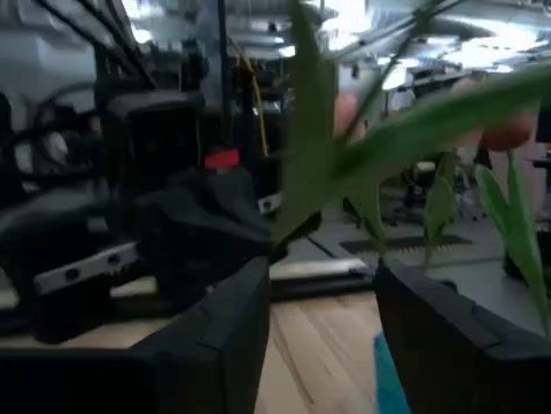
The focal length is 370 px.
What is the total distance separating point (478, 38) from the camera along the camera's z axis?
4951 mm

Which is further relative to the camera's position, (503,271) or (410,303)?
(503,271)

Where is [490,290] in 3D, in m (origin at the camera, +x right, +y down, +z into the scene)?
(1.554, 0.600, 2.607)

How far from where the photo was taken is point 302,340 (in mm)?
535

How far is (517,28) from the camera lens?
188.54 inches

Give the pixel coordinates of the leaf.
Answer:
(426, 115)

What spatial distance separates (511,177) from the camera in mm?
245

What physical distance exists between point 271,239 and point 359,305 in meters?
0.540

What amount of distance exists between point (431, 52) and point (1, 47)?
5.512 metres

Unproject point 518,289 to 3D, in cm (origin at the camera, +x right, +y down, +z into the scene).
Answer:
(177.0, 59.8, 262.0)

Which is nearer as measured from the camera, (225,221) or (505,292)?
(225,221)

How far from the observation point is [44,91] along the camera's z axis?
4.856 m

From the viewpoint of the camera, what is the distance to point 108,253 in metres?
0.200

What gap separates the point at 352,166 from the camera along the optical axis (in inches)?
4.29

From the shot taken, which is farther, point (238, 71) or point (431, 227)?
point (238, 71)

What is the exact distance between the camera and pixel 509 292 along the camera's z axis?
2560mm

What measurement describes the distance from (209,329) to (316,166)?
0.062 metres

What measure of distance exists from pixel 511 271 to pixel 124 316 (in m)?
3.109
